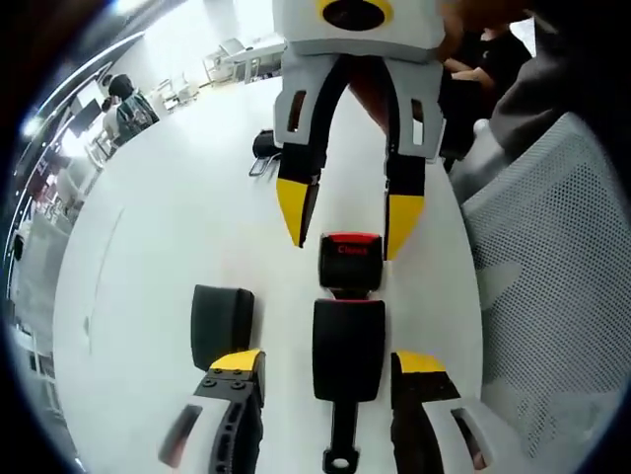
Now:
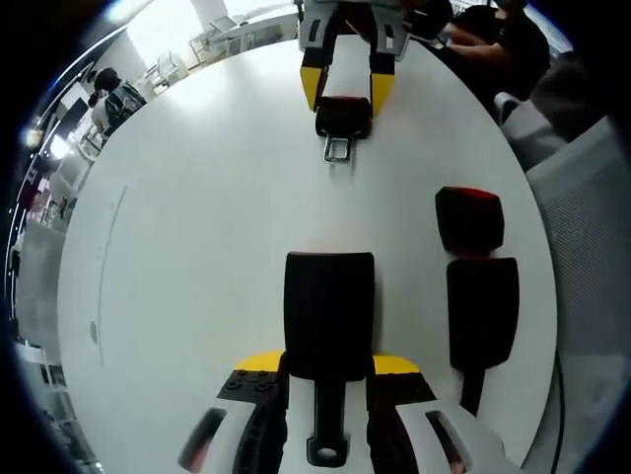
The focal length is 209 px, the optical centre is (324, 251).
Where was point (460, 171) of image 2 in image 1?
[365, 211]
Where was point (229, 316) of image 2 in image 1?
[169, 318]
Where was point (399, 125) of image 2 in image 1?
hidden
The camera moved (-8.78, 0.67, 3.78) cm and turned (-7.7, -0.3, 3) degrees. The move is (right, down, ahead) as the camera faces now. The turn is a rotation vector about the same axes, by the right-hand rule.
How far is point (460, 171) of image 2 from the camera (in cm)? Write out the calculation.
Same point in image 1: (365, 211)
Lens distortion: too large to triangulate
Depth ~ 15.4 cm
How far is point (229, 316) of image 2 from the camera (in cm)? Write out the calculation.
Same point in image 1: (169, 318)
Lens distortion: too large to triangulate
Depth ~ 13.9 cm
